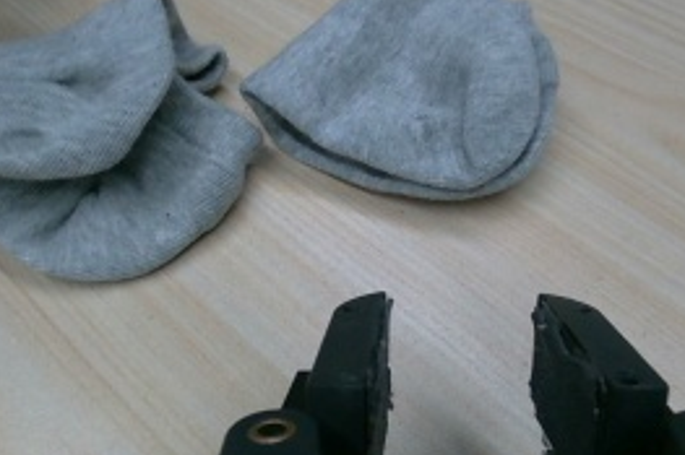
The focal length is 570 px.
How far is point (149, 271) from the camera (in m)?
0.145
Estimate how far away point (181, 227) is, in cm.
14.7
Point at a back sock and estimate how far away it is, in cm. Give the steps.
Pixel: (410, 81)
Edges: (246, 96), (556, 96)
Span in the image = 556 - 246 = 310 px
Real span ≈ 8.6 cm
Distance from the camera = focal length * real span / span in the image = 570 * 8.6 / 310 = 15.8 cm
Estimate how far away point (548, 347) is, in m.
0.085
